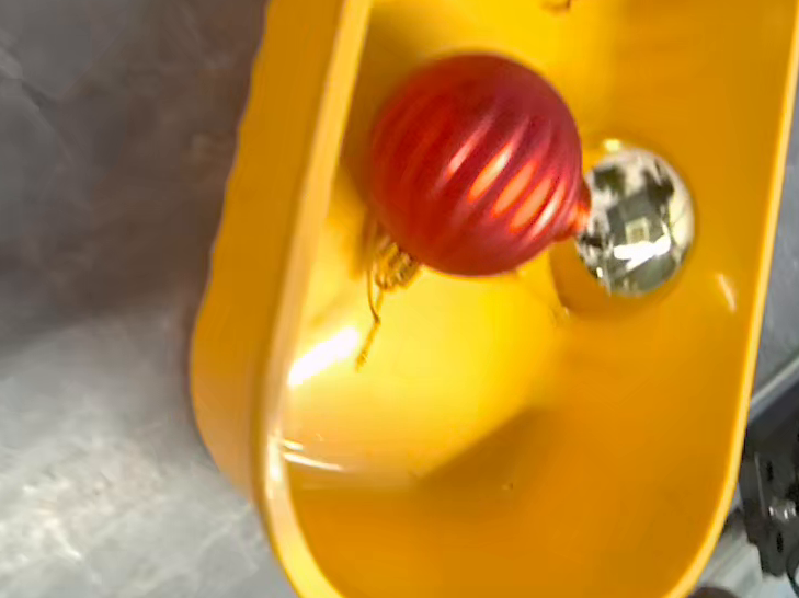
The estimated width of the red ornament at x=474, y=141 is 5.5 cm.
